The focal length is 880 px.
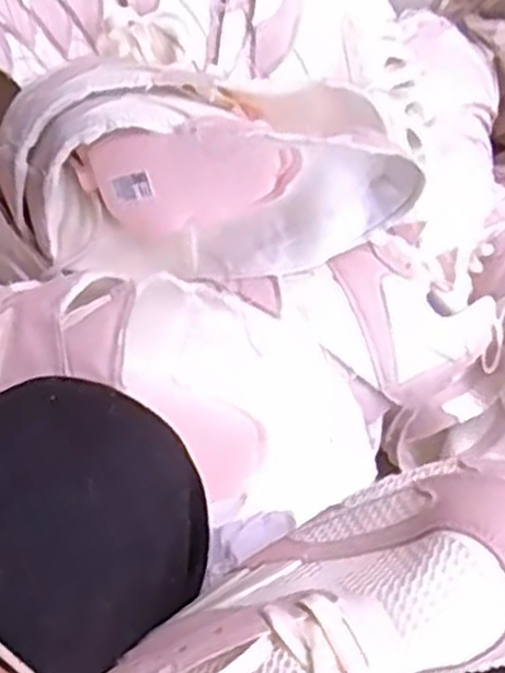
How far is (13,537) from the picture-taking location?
0.310 metres

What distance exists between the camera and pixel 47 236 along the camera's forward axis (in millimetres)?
553

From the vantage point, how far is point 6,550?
0.308 m

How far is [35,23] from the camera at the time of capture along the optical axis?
0.562 metres

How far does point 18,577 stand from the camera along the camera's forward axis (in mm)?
307

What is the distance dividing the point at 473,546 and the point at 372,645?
0.167 ft

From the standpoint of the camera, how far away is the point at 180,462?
360mm

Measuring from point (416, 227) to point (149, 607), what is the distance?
0.469 m

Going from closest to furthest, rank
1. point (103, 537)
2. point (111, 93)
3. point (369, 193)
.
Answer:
1. point (103, 537)
2. point (111, 93)
3. point (369, 193)

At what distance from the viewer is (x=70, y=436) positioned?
33.0 centimetres

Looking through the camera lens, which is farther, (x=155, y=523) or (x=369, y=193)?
(x=369, y=193)

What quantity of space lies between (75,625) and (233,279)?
0.323m

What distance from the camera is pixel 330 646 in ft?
1.010

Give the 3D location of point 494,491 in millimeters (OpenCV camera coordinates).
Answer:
(92, 60, 342)

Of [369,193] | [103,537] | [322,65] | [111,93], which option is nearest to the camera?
[103,537]

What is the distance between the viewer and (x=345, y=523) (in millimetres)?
369

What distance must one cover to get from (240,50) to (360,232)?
0.461 feet

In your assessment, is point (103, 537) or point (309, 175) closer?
point (103, 537)

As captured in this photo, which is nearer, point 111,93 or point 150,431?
point 150,431

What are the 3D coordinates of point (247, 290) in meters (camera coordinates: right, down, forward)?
(-0.005, -0.029, 0.598)

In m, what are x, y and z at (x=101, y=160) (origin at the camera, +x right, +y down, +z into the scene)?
(-0.090, -0.102, 0.534)

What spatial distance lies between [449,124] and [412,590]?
0.531m

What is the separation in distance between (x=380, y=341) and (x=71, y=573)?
0.329 meters
